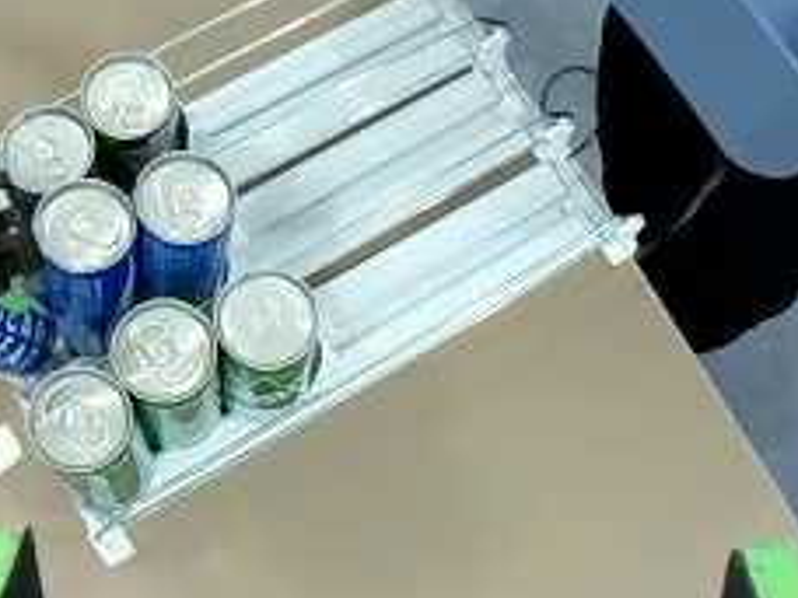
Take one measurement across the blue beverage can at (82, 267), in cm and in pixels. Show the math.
Actual span ≈ 4.4 cm
Edge pixels: (43, 267), (131, 267)
Span in pixels = 131 − 43 = 88 px
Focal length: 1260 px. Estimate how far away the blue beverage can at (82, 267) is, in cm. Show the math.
Distance = focal length × actual span ÷ span in pixels = 1260 × 4.4 ÷ 88 = 63.0 cm
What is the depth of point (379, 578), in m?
0.705
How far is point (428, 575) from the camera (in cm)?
70.8
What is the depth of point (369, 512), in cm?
71.8
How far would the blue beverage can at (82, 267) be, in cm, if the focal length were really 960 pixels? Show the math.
Distance = focal length × actual span ÷ span in pixels = 960 × 4.4 ÷ 88 = 48.0 cm
